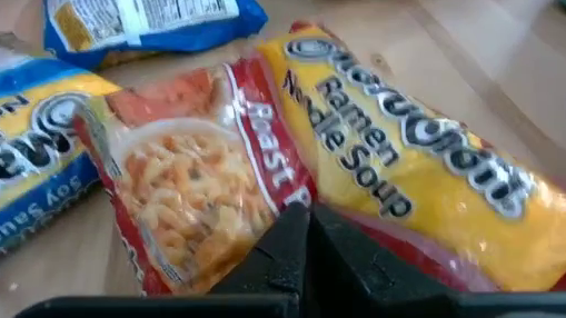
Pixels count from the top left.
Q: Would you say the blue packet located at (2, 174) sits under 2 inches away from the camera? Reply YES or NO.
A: NO
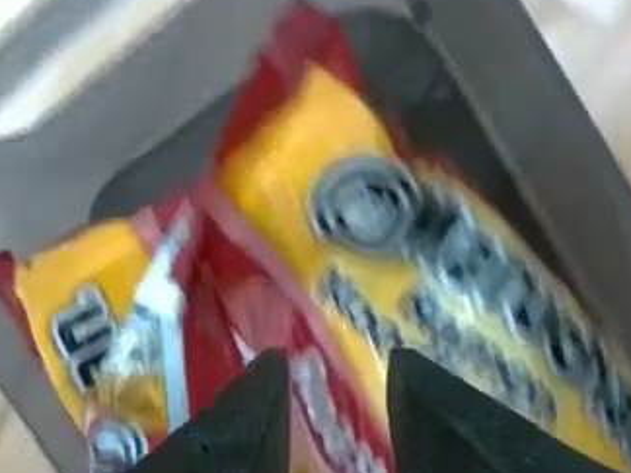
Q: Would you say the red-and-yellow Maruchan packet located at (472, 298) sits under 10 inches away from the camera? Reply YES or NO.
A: YES
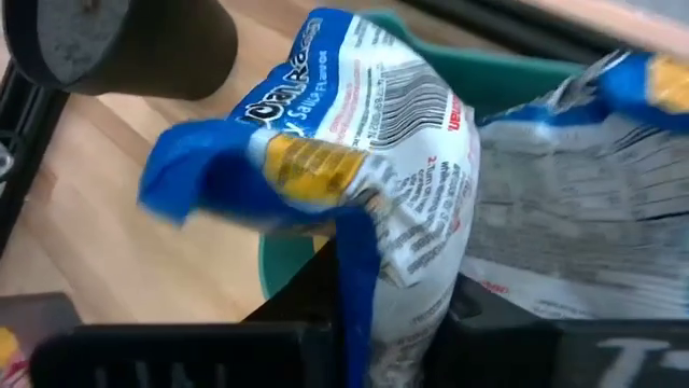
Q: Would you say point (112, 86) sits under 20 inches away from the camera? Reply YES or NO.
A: YES
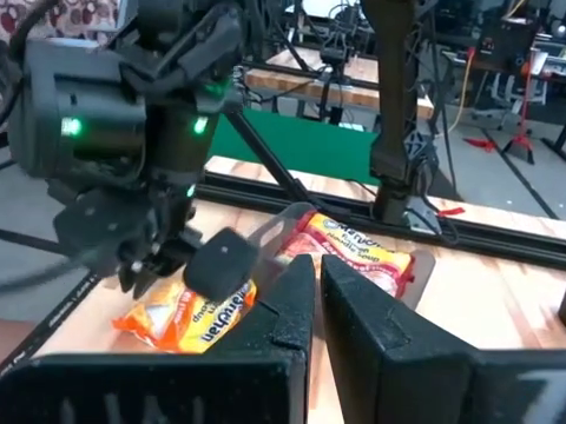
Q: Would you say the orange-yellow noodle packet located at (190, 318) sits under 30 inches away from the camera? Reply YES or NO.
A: YES
